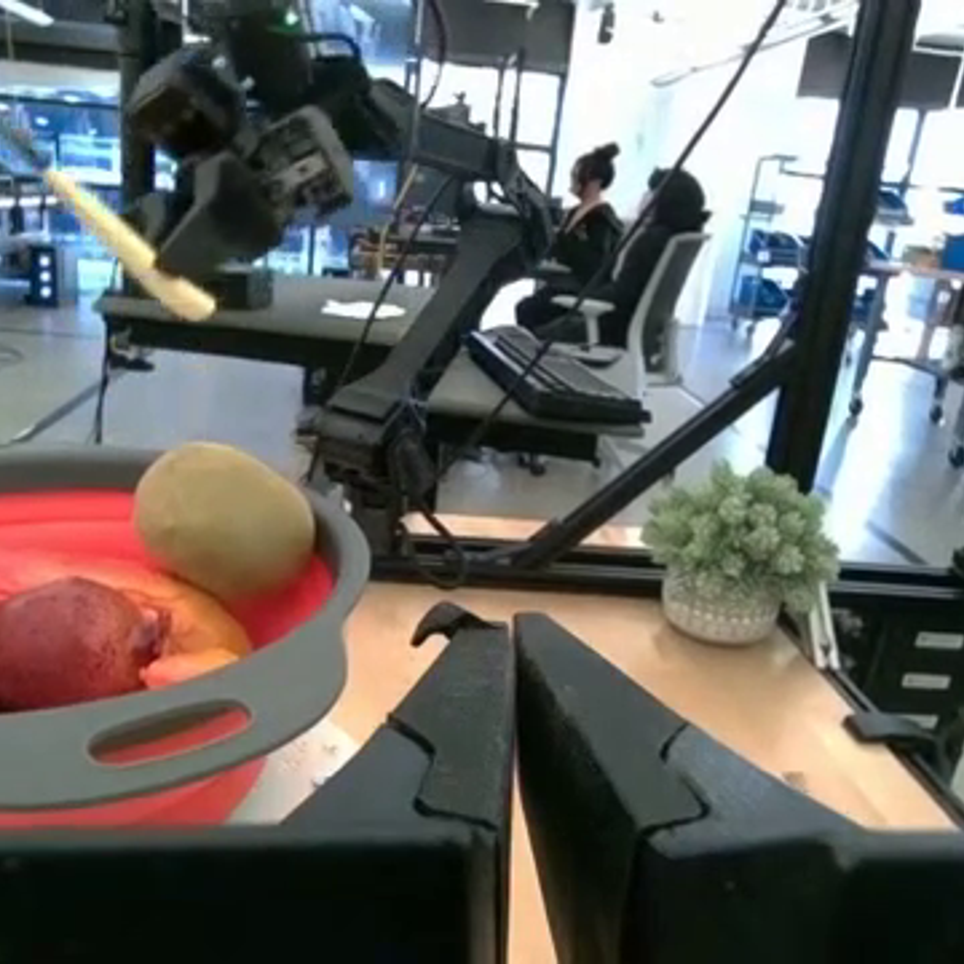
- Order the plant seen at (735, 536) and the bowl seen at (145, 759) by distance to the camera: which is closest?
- the bowl
